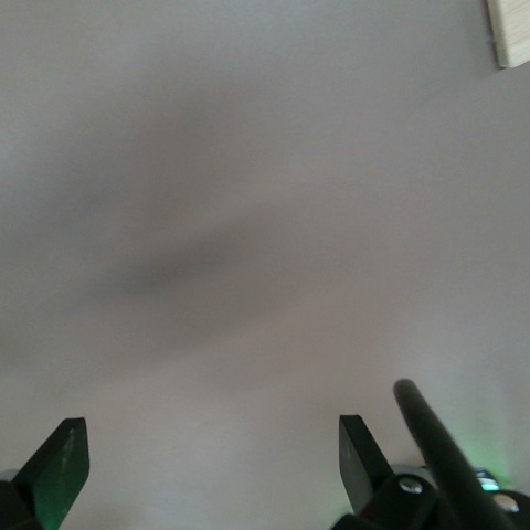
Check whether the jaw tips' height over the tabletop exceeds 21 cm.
Yes.

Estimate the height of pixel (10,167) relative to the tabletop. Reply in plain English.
Its height is 0.0 cm.

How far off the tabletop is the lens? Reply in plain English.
It's 37.9 cm up.

